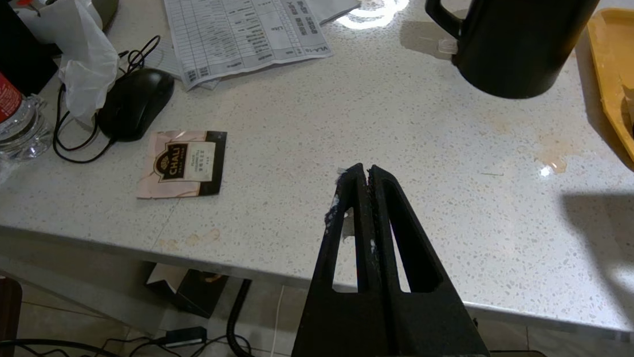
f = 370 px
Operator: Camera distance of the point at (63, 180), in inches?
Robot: Approximately 16.9 in
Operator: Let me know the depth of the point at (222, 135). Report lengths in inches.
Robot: Approximately 17.4 in
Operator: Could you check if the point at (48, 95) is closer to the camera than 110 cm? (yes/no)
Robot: Yes
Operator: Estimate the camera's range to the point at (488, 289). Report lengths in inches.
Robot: Approximately 13.2 in
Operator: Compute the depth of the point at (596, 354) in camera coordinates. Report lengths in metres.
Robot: Approximately 0.989 m
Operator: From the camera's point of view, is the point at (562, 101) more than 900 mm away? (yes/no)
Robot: No
